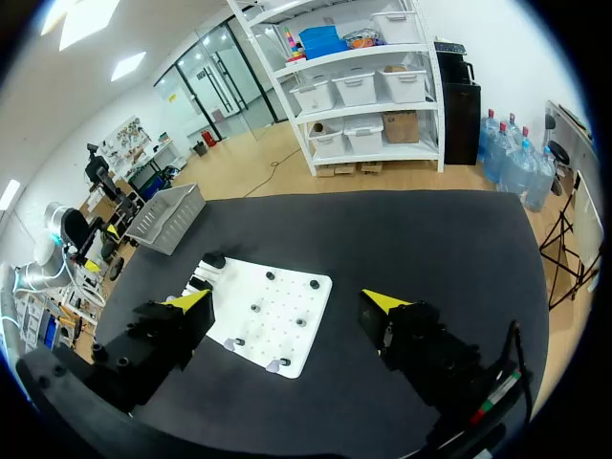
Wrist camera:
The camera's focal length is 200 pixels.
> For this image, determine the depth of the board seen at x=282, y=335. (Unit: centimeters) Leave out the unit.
25.2
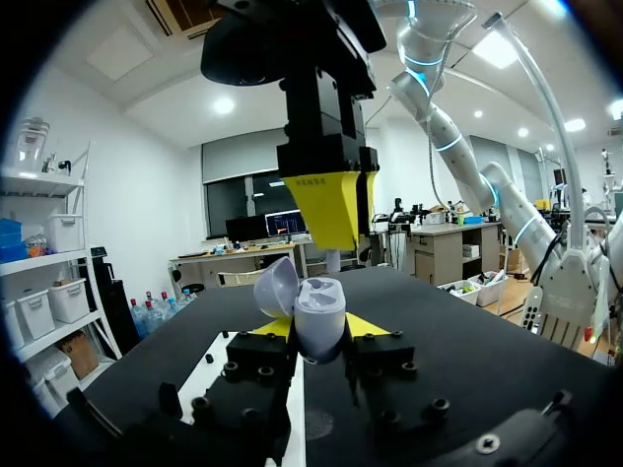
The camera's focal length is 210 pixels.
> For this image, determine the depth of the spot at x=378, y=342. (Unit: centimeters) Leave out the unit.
7.7
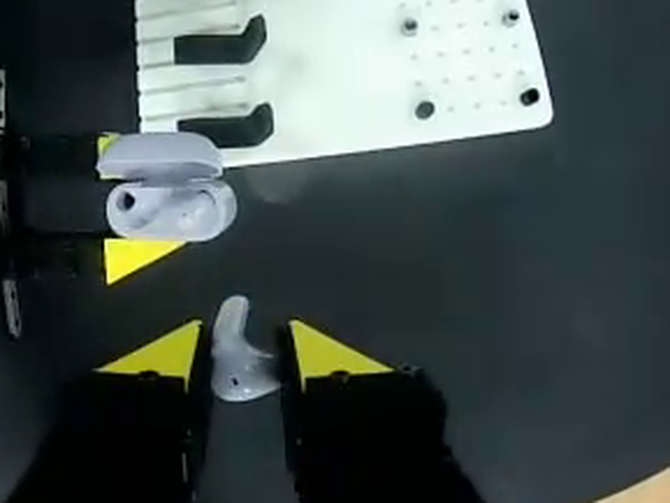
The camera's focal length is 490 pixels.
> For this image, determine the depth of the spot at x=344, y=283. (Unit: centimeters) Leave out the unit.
33.6
